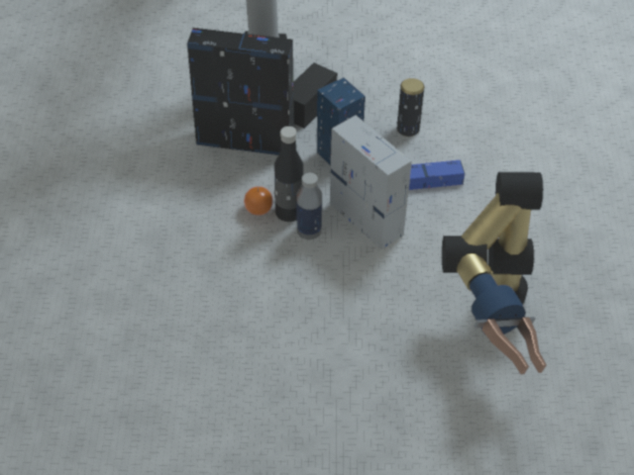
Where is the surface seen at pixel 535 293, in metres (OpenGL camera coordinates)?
(0.433, -0.111, -2.277)

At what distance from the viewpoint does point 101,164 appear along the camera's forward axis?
249.5cm

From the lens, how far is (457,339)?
2200mm

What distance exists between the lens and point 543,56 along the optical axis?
2.753m

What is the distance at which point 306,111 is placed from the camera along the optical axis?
2545 millimetres

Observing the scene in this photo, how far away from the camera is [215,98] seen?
7.949 ft

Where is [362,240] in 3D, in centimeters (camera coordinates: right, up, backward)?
(9.3, -0.7, -236.1)

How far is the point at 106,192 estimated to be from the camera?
2.441 meters

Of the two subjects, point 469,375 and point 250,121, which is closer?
point 469,375

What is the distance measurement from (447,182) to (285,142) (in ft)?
1.342

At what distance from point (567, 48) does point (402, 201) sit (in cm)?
76.1

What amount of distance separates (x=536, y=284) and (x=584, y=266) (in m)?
0.115

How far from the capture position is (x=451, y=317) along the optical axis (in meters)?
2.235

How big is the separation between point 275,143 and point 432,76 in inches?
17.75

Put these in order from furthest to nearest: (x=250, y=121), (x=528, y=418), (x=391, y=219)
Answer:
(x=250, y=121), (x=391, y=219), (x=528, y=418)

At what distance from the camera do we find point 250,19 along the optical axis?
8.158 feet

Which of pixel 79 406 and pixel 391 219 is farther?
pixel 391 219
